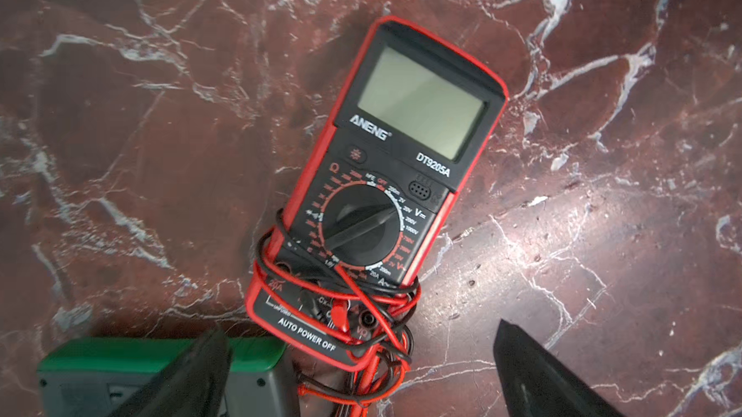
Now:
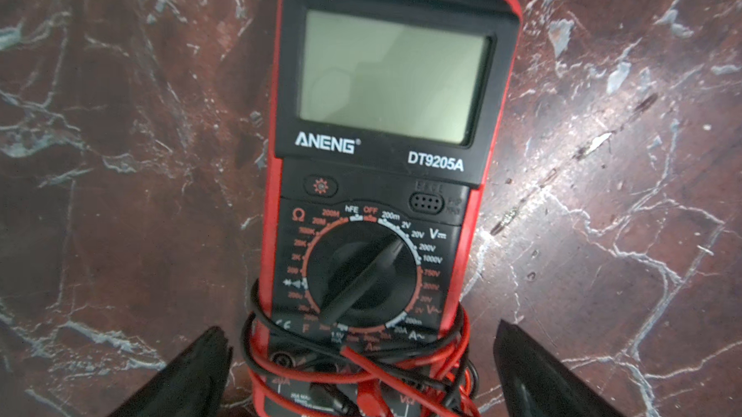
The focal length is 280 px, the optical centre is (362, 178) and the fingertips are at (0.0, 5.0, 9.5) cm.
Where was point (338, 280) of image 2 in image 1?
[344, 222]
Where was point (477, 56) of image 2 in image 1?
[476, 111]
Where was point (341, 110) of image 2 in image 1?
[384, 111]
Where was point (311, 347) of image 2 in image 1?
[309, 263]
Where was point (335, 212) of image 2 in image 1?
[359, 174]
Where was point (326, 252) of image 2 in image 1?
[343, 199]
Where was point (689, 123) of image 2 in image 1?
[596, 208]
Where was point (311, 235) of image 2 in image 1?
[337, 184]
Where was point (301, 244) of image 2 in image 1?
[328, 188]
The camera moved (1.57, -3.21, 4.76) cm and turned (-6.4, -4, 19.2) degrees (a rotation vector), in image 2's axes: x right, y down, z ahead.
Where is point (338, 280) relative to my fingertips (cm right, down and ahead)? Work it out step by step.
Same point in image 1: (344, 222)
Lens distortion: small
Without the rotation = (344, 222) rotated by (6.4, 4, -19.2) degrees = (373, 191)
Shift in y = 191 - 280 = -89 px
Pixels from centre = 191 - 178 = 13 px
Depth = (focal length * move down - pixels from centre * move ahead) / shift = (280 * (-3.21) - 13 * 4.76) / (-89) = (-898.8 - 61.88) / (-89) = -960.68 / (-89) = 10.8 cm
Right of the camera ≈ -0.9 cm
Down from the camera ≈ 3.7 cm
From the fingertips = (right, down, depth) - fingertips = (-0.9, 3.7, 10.8) - (0.0, 5.0, 9.5) = (-0.9, -1.3, 1.3) cm
Would closing now pinch that exact spot? no
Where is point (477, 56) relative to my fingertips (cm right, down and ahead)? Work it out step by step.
Same point in image 1: (476, 111)
Lens distortion: small, but non-square pixels can throw off triangulation
Depth ≈ 9.4 cm
Right of the camera ≈ 3.9 cm
Down from the camera ≈ -3.9 cm
From the fingertips = (right, down, depth) - fingertips = (3.9, -3.9, 9.4) - (0.0, 5.0, 9.5) = (3.9, -8.9, -0.1) cm
Would closing now pinch that exact spot? no
